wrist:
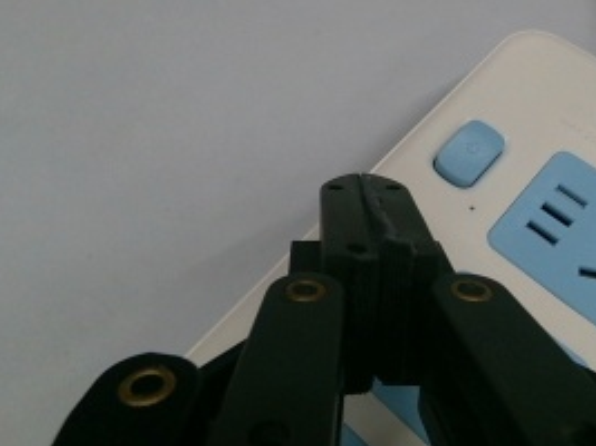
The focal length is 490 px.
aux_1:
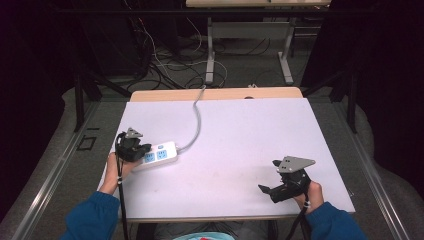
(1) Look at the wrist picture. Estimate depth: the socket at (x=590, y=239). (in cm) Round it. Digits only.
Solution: 11
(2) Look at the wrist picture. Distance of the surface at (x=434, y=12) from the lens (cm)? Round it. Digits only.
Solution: 18
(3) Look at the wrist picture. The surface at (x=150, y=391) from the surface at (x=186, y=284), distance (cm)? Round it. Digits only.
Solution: 9
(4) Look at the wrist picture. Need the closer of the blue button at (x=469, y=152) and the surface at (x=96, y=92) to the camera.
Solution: blue button at (x=469, y=152)
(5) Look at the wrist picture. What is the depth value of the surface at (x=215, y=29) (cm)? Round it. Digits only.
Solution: 18
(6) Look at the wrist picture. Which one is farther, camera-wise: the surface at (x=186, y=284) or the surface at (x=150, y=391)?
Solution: surface at (x=186, y=284)
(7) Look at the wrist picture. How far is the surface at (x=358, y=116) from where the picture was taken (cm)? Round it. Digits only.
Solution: 16
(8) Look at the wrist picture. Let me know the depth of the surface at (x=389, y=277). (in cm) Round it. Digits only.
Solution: 8
